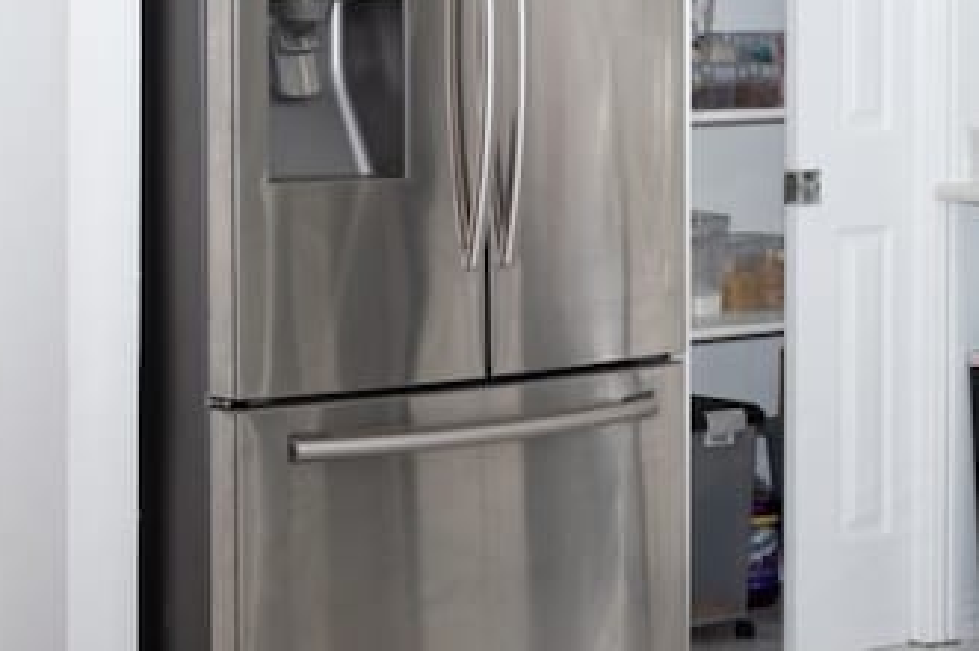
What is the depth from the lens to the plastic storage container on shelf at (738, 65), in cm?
525.0
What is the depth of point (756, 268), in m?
5.297
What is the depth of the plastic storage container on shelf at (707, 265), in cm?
522.7
